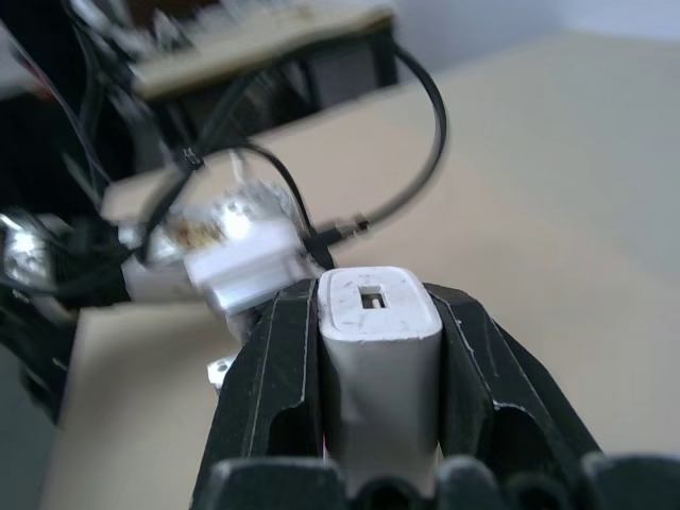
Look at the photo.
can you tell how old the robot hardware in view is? No, the photo can't show how old it is.
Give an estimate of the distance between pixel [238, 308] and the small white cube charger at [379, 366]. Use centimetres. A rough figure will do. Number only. 11
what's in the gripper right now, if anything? A white plastic block with a small square hole.
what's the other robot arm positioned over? The other arm is over the light-colored tabletop.
